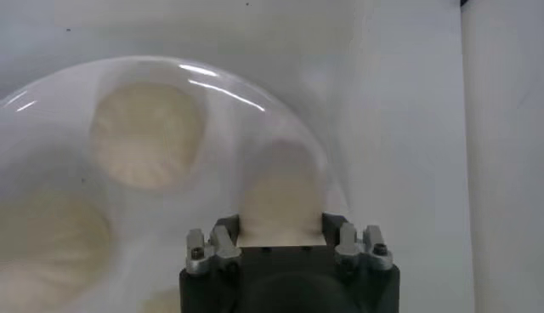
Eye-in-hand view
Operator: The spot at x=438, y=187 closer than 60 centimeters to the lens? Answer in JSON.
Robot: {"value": true}
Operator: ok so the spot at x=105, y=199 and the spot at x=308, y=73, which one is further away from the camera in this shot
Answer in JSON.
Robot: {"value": "spot at x=308, y=73"}
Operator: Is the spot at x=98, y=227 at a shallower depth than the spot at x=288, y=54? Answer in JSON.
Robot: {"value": true}
